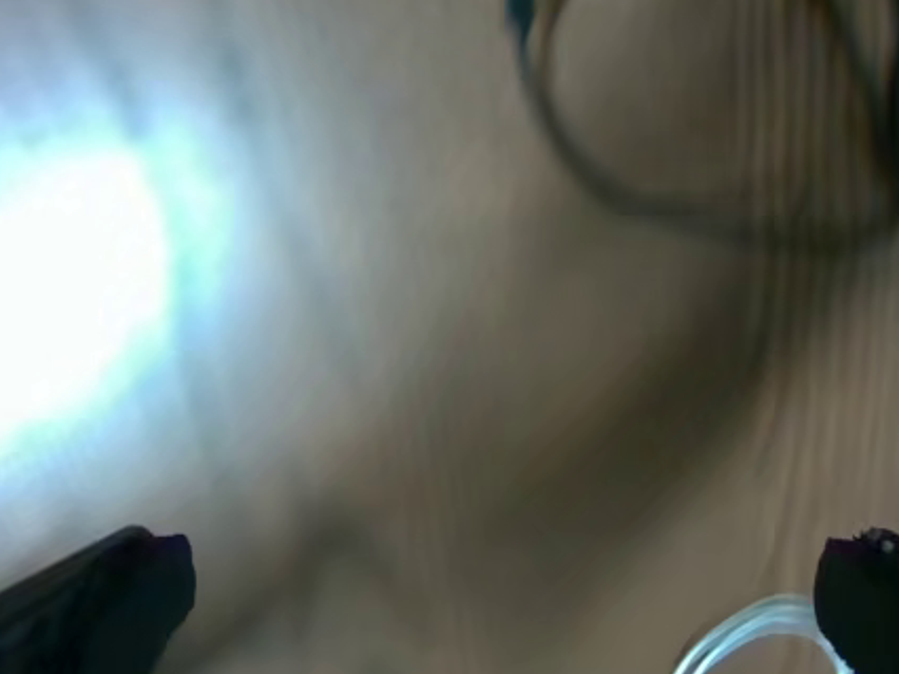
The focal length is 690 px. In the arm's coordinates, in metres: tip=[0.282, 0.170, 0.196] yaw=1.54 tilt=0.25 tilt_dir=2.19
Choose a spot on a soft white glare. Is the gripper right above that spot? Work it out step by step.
Soft white glare: at (28, 301)
Where the gripper would land: (411, 261)
Gap right in the image ≈ -0.150 m
Gap up in the image ≈ -0.012 m
Image right, in the arm's axes = (cos(yaw), sin(yaw)) = (cos(1.54), sin(1.54)) = (0.031, 1.000)
Image up, in the arm's axes = (-sin(yaw), cos(yaw)) = (-1.000, 0.031)
Move = gap right · image right + gap up · image up = -0.150 · (0.031, 1.000) + (-0.012) · (-1.000, 0.031) = (0.007, -0.150) m
Goal = tip + move = (0.282, 0.170) + (0.007, -0.150) = (0.289, 0.020) m
Length of the move = √(0.007² + (-0.150)²) = 0.150 m
Lined up (within 0.02 m)? 0.150 ≥ 0.02, so no
